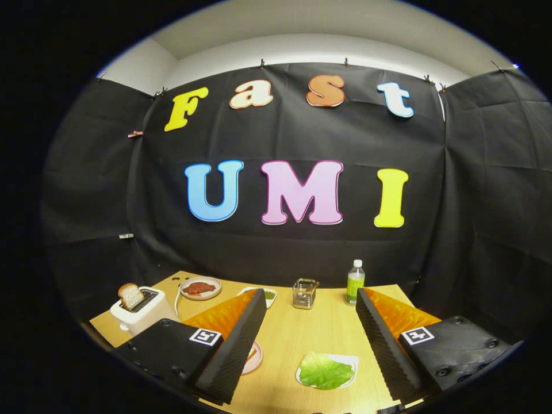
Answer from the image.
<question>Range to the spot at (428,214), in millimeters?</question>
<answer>712 millimeters</answer>
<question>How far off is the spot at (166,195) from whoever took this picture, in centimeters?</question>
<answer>101.8 centimeters</answer>
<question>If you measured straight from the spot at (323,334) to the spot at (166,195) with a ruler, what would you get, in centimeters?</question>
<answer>112.6 centimeters</answer>
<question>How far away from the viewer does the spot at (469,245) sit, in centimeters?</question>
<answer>49.9 centimeters</answer>
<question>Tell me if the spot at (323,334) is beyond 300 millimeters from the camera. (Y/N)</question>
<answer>Y</answer>
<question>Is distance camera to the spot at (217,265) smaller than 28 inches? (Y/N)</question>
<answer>N</answer>
